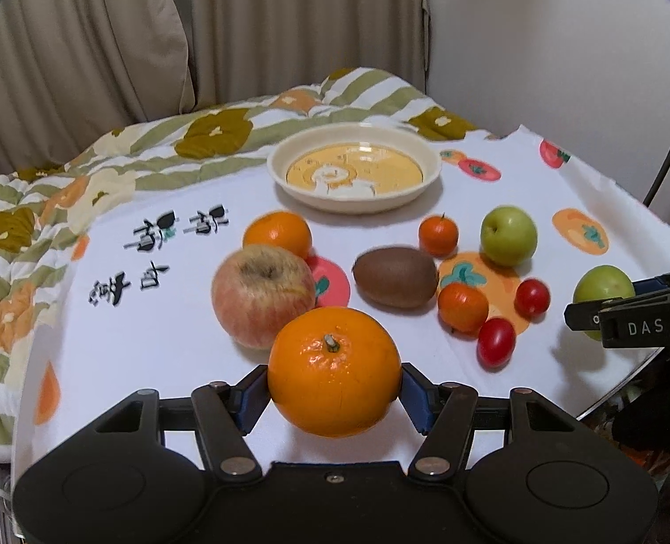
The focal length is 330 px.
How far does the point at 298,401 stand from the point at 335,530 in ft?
0.261

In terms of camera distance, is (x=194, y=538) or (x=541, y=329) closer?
(x=194, y=538)

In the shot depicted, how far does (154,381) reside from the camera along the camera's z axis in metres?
0.215

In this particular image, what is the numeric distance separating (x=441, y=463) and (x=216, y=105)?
144.6 cm

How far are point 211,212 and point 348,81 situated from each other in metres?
0.988

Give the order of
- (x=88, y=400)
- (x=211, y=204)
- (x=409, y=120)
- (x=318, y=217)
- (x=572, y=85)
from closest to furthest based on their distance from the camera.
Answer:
1. (x=88, y=400)
2. (x=318, y=217)
3. (x=211, y=204)
4. (x=572, y=85)
5. (x=409, y=120)

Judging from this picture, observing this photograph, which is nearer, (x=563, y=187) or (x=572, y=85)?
(x=563, y=187)

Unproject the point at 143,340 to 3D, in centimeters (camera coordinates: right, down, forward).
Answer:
(-16.2, 5.5, 24.0)

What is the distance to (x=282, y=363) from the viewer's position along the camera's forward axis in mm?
127

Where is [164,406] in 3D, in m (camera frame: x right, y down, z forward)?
(-0.055, 0.042, 0.089)

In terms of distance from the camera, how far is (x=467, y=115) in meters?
1.180

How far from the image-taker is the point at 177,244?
32.3cm

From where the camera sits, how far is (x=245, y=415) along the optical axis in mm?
103

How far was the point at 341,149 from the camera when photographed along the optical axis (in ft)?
1.409

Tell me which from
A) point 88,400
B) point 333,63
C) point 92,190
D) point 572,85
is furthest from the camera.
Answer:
point 333,63

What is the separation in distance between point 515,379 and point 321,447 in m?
0.145

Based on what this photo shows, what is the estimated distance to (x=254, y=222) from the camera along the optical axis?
27.2 cm

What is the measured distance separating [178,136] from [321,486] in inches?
46.11

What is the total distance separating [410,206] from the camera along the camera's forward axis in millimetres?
345

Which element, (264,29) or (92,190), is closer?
(92,190)

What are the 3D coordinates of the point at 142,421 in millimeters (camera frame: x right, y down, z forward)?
(-52, 39, 71)

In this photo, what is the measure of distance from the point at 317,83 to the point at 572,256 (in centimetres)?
133.5

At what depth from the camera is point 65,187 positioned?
851mm
